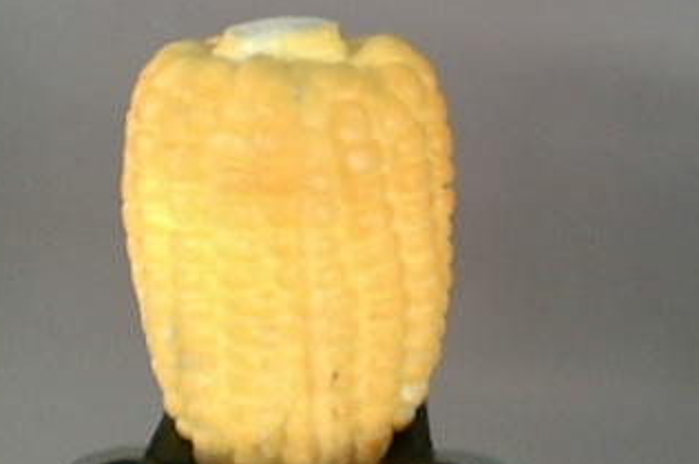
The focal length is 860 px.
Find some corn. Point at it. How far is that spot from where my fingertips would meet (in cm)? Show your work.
Where the fingertips would meet: pixel (307, 418), depth: about 16.4 cm
Corn: pixel (286, 157), depth: about 11.2 cm
Forward = object depth - fingertip depth = 11.2 - 16.4 = -5.2 cm
Right of the fingertips: about 0.1 cm
Down from the fingertips: about -5.3 cm
Straight-line distance = sqrt(forward^2 + right^2 + down^2) = sqrt((-5.2)^2 + 0.1^2 + (-5.3)^2) = 7.4 cm
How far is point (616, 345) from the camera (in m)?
0.521
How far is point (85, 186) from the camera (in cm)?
50.5
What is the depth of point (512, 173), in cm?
49.8
